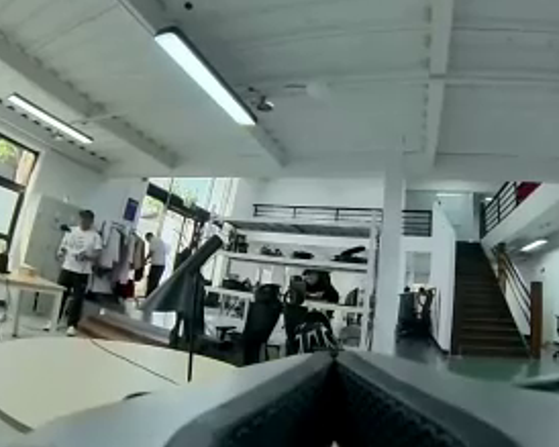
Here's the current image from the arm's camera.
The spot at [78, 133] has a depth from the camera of 3.08 metres.
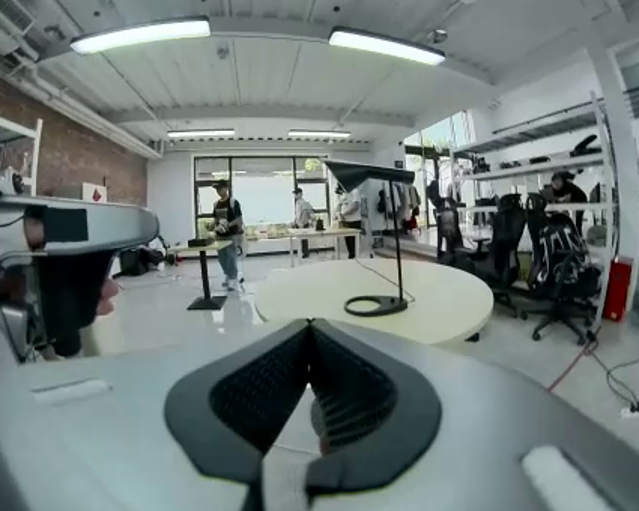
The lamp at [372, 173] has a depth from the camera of 0.59 metres.
